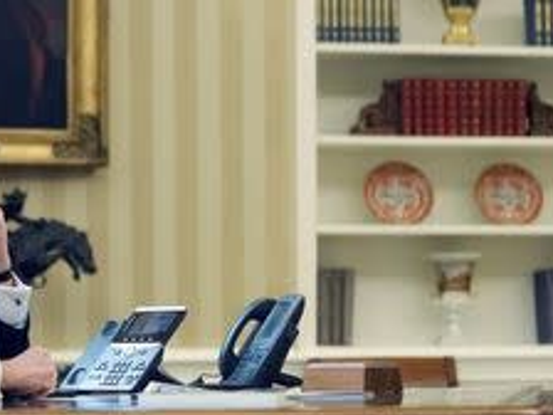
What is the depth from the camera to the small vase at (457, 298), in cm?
662.9
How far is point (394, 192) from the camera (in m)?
6.75
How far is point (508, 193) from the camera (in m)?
6.77
